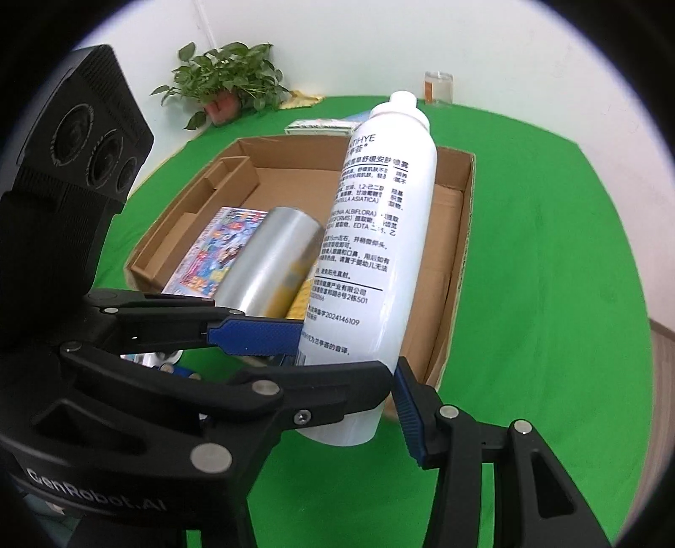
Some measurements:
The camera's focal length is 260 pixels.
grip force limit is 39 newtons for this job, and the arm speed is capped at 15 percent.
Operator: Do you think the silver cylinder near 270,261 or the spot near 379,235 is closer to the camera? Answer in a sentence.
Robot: That's the spot near 379,235.
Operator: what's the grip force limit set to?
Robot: 39 newtons
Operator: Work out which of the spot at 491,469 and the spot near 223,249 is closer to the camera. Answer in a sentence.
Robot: I'd say the spot at 491,469.
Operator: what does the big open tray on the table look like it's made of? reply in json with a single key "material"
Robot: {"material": "cardboard"}
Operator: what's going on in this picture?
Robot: a black gripper is holding a white bottle with printed text over a green-covered table, with an open cardboard box holding a few items and a potted plant behind it.
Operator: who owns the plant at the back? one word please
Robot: unknown
